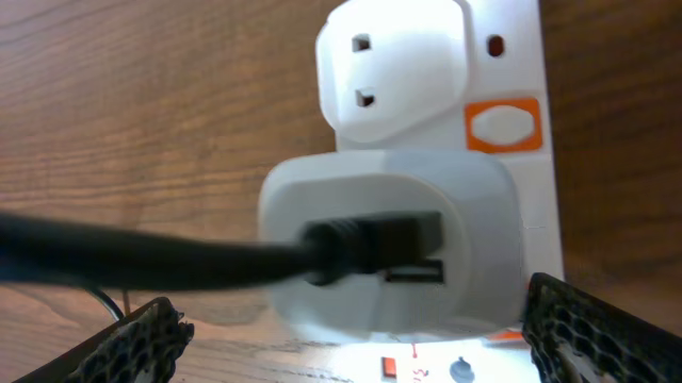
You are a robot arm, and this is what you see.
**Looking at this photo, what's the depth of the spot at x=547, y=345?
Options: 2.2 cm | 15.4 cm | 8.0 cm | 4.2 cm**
8.0 cm

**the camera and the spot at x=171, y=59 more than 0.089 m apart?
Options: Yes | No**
Yes

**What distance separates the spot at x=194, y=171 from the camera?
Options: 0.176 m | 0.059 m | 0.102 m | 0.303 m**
0.176 m

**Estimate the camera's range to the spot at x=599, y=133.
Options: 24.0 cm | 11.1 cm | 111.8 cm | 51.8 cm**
11.1 cm

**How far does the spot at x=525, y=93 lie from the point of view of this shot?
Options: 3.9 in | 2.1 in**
3.9 in

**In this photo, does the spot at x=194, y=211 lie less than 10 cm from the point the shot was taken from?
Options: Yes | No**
No

